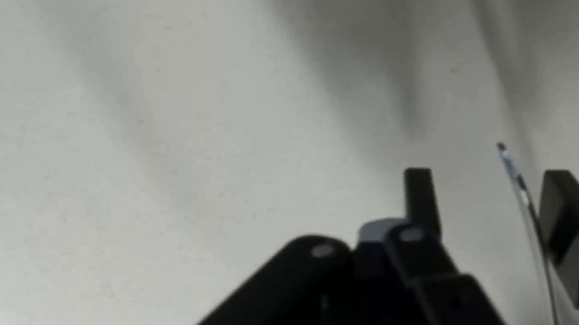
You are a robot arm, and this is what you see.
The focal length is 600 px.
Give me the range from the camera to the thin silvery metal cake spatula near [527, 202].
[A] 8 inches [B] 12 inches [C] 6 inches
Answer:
A
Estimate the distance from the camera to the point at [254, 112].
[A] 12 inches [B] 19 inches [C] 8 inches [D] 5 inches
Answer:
C
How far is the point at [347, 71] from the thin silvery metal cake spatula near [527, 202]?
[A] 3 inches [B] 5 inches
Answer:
A
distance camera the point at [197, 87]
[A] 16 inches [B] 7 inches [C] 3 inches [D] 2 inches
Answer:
B
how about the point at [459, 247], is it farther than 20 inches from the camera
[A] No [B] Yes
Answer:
A
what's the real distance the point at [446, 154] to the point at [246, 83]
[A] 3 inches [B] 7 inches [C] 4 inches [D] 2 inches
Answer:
A
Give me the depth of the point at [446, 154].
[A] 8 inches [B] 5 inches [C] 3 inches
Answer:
A
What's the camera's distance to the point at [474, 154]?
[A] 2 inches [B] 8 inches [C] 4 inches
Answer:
B
